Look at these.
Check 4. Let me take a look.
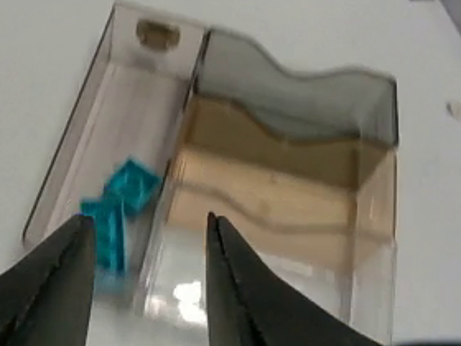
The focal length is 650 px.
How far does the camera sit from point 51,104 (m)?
0.525 meters

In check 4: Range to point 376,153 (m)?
0.498 meters

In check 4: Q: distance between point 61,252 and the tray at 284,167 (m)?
0.415 meters

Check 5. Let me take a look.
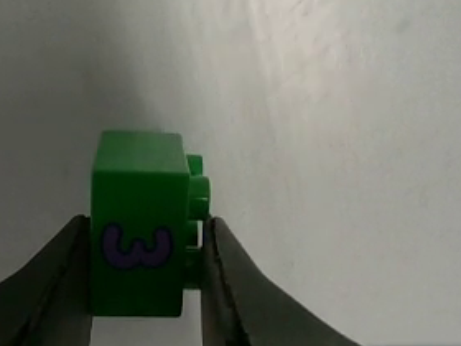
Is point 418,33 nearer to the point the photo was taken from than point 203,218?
nope

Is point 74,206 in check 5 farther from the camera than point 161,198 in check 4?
nope

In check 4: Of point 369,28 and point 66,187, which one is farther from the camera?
point 369,28

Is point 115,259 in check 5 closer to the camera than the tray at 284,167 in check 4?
yep

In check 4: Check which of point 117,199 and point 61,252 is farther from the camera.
point 117,199

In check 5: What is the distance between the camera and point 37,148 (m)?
0.168 meters

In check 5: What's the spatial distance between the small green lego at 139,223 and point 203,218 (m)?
0.017 meters

